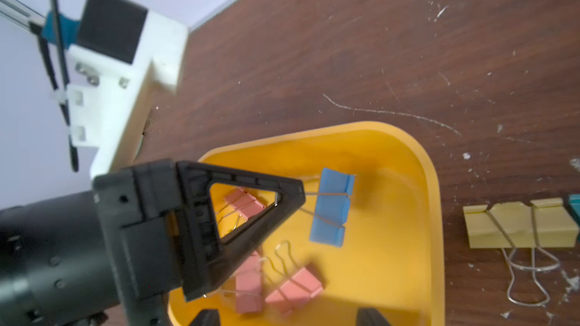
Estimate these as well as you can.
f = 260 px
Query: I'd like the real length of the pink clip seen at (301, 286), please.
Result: 47 mm
